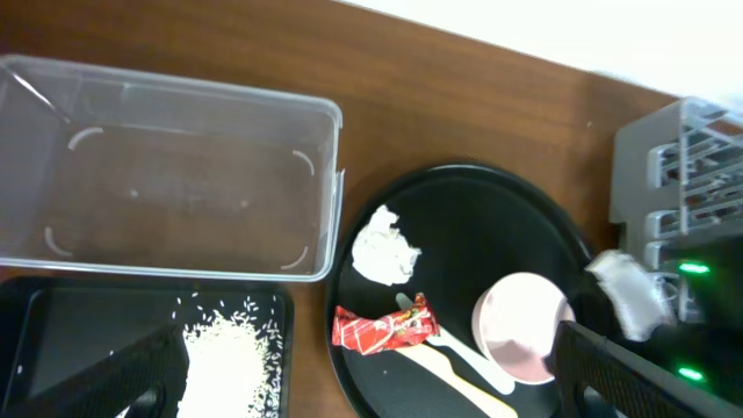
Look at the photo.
Which side edge of the frame is the round black tray at (489, 228) farthest from: right or left?
Left.
In normalised coordinates running from -1 at the right edge to +1 at the left edge, is the small bowl at (523, 308)'s horizontal coordinate negative or positive?
Negative.
Compared with the right side of the image, does the left side show less or more of the round black tray at (489, 228)?
Less.
